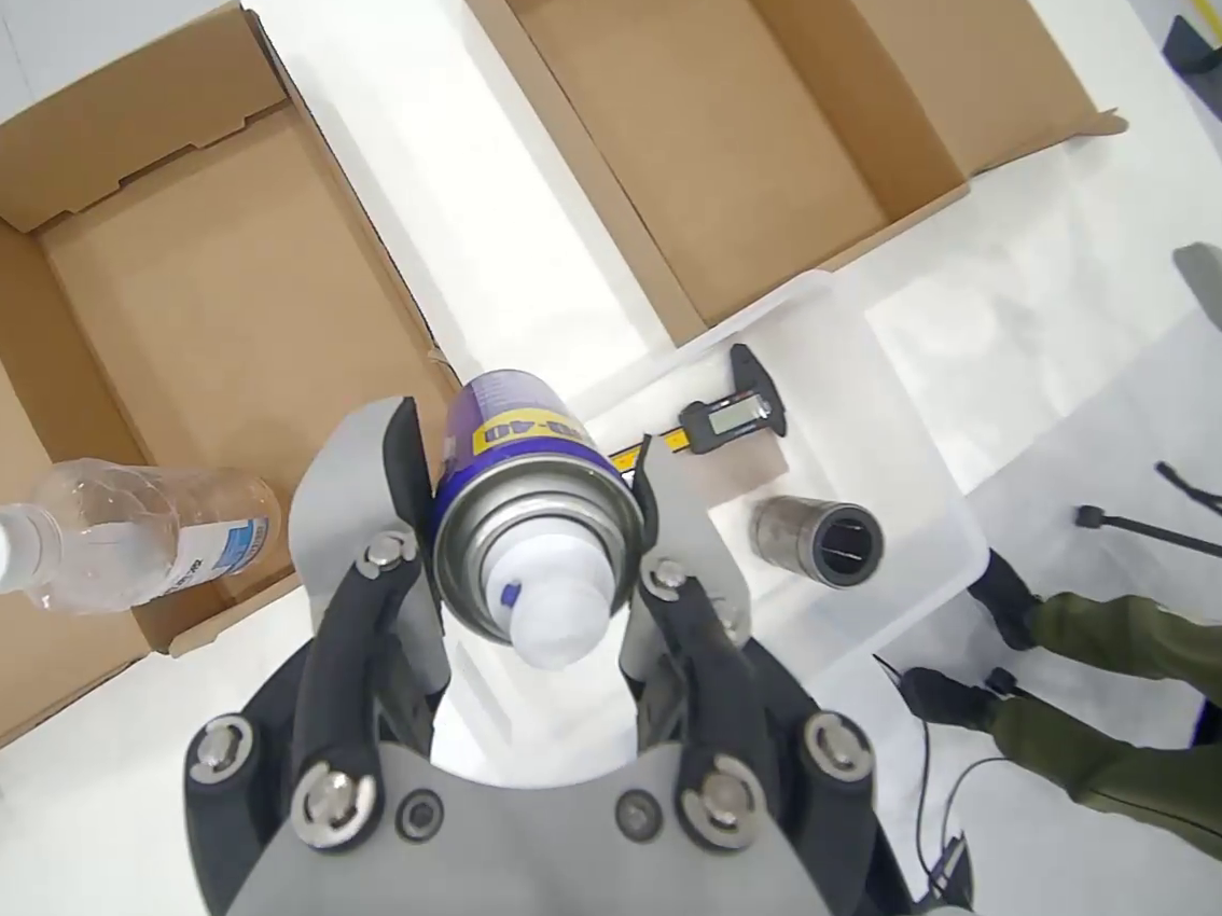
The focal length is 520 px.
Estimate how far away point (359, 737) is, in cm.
6.8
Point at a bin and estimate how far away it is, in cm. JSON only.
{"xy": [934, 494], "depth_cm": 29.4}
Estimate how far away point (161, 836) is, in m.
0.328
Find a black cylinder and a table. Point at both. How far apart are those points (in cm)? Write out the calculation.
Black cylinder: at (817, 542), depth: about 30.0 cm
Table: at (540, 199), depth: about 36.9 cm
Offset in the image plane: about 28.7 cm
Depth offset = 36.9 - 30.0 = 6.9 cm
Total distance = sqrt(offset in the image plane^2 + depth offset^2) = sqrt(28.7^2 + 6.9^2) = 29.5 cm
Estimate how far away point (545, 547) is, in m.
0.098
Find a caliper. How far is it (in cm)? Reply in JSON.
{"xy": [731, 412], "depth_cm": 35.5}
